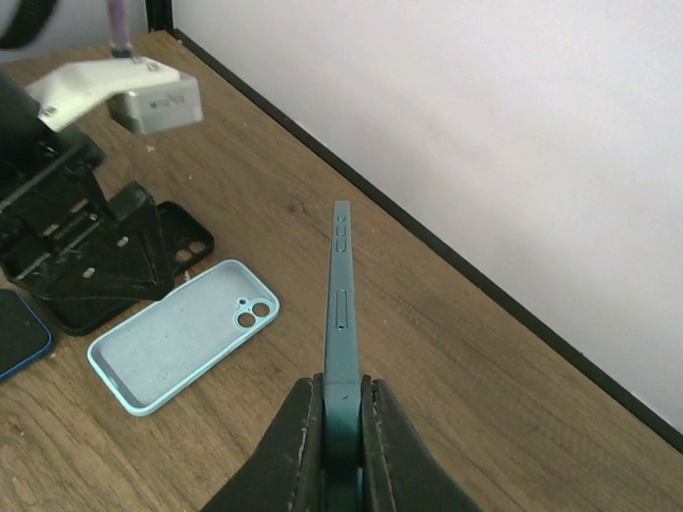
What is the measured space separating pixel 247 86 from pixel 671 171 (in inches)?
20.97

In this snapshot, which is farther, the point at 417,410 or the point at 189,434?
the point at 417,410

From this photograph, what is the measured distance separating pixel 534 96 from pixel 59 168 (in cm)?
37.4

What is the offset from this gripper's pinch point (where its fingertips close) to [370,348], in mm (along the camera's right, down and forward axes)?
(29, 54, 305)

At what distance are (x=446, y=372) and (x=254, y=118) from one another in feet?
1.31

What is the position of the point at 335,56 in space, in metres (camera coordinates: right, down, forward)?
(-0.005, -0.241, 0.498)

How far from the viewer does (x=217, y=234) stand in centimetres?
43.3

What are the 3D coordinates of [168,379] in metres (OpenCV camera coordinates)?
(-0.137, 0.099, 0.332)

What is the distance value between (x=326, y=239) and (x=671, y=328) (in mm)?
355

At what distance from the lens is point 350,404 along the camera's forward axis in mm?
84

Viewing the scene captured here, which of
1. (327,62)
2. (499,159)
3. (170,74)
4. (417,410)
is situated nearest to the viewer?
(170,74)

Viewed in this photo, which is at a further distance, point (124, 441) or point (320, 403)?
point (124, 441)

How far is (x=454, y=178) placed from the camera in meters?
0.48

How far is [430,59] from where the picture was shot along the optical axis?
0.42 m

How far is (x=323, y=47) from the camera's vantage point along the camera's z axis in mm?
503

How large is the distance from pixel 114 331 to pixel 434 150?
14.61 inches

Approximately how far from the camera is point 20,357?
310 millimetres

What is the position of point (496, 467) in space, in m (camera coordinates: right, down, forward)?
(0.138, 0.186, 0.361)

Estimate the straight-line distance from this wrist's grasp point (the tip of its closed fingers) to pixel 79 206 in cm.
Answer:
17.5

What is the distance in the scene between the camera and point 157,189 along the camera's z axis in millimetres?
448

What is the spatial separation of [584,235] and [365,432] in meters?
0.42

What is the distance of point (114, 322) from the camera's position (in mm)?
353

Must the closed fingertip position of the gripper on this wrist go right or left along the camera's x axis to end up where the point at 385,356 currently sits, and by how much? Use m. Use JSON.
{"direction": "right", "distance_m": 0.043}

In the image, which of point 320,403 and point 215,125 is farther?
point 215,125

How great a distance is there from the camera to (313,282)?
428 mm

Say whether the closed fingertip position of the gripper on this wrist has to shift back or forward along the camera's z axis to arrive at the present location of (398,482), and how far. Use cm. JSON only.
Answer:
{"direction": "back", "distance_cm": 4.1}

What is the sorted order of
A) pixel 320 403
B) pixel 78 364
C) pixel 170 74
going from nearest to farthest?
pixel 320 403, pixel 170 74, pixel 78 364
